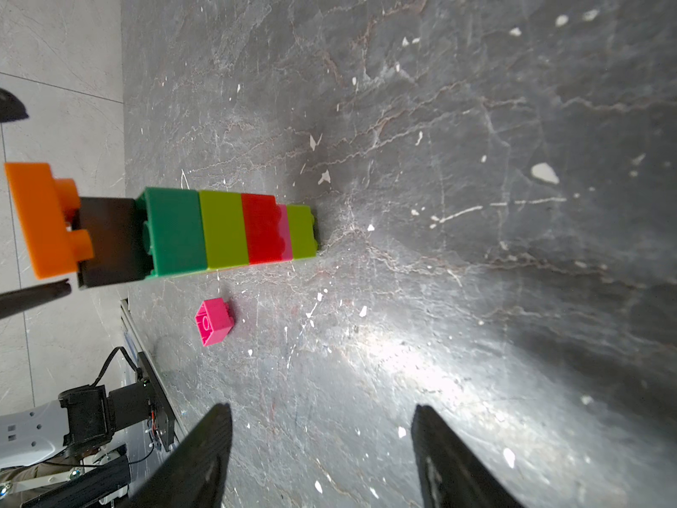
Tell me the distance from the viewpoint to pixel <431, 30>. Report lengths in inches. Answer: It's 5.1 inches away.
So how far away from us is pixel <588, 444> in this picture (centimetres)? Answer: 10.2 centimetres.
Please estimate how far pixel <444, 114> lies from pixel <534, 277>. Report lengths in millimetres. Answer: approx 73 millimetres
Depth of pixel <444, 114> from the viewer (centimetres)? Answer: Looks like 12.7 centimetres.
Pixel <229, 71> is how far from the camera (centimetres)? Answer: The camera is 25.2 centimetres from pixel <229, 71>.
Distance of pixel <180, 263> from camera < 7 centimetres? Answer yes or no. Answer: no
